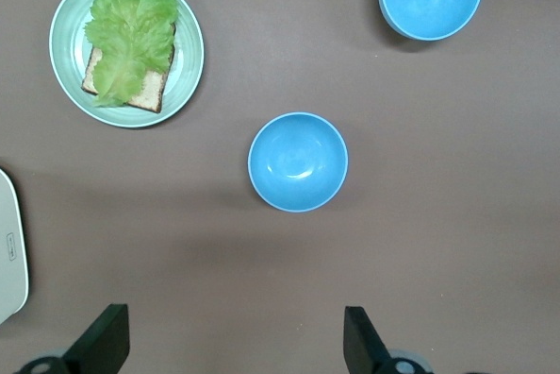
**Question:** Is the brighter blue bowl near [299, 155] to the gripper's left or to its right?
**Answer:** Right, I think.

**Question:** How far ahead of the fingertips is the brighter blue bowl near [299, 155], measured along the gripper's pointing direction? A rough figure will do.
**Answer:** 37 centimeters more.

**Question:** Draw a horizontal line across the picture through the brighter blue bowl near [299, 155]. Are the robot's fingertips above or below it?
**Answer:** In the picture, the robot's fingertips are below the brighter blue bowl near [299, 155].

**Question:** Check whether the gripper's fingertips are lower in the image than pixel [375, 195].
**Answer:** Yes.

